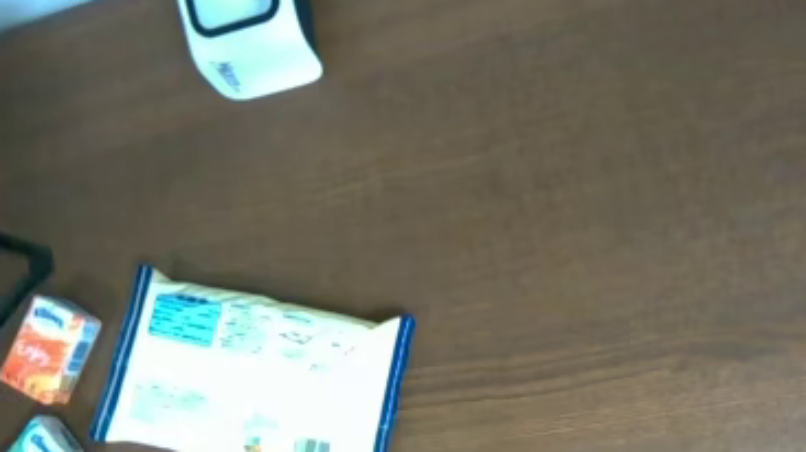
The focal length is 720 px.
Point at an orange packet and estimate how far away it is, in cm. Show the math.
Position in the image: (51, 345)
Opposite edges: (29, 395), (70, 305)
Apparent span = sqrt((70 - 29)^2 + (395 - 305)^2) = 99 px
Actual span: about 7.8 cm
Depth = focal length * actual span / apparent span = 720 * 7.8 / 99 = 56.7 cm
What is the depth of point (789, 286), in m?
0.466
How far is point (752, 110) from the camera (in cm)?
49.1
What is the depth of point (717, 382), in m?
0.466
